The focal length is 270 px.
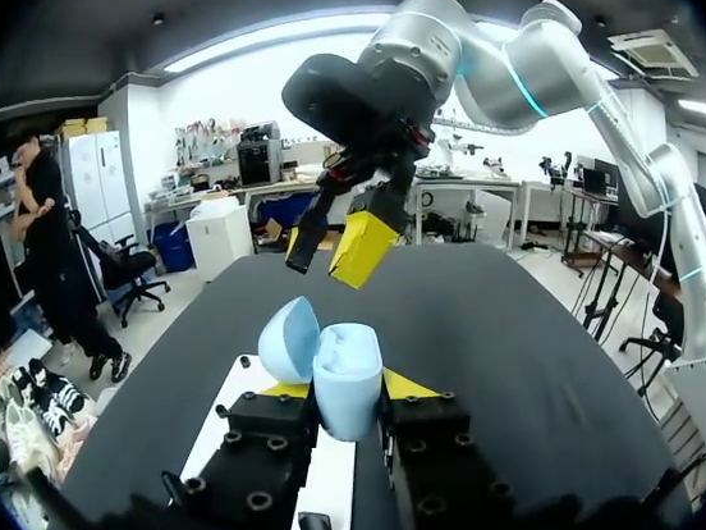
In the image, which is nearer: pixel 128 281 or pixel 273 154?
pixel 128 281

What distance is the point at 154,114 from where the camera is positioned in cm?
256.1

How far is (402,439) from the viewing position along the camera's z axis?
66mm

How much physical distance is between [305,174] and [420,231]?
3.923 ft

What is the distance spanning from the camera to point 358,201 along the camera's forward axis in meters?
0.145

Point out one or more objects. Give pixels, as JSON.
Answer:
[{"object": "case", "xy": [338, 380]}]

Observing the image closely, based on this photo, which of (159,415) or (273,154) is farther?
(273,154)

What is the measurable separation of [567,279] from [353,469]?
2.523m

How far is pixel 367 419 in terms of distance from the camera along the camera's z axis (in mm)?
90

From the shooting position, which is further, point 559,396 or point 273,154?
point 273,154

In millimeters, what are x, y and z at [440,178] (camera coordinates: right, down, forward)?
(707, -699, 2026)

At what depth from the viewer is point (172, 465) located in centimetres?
16.7

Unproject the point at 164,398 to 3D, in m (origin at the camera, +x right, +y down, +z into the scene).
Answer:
(-0.239, 0.168, 0.249)

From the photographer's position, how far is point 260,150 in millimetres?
2400

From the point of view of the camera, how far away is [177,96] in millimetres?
2584

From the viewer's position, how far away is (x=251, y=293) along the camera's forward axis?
494 mm

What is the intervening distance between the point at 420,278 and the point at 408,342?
18.6 centimetres

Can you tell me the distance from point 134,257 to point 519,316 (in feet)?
8.699
